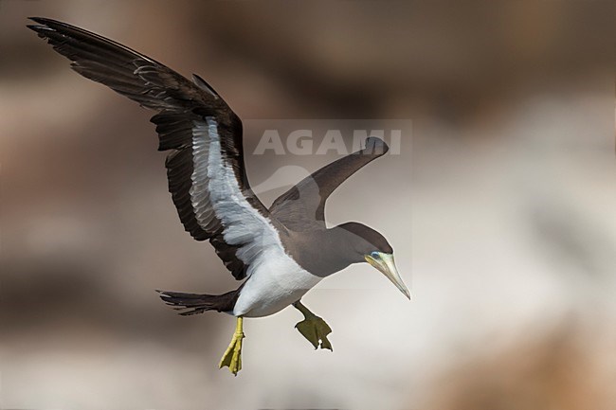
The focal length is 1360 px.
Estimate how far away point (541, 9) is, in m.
2.858
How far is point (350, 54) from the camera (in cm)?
286.7
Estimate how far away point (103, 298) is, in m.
2.879
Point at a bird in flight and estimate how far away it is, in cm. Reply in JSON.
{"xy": [229, 196], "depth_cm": 263.2}
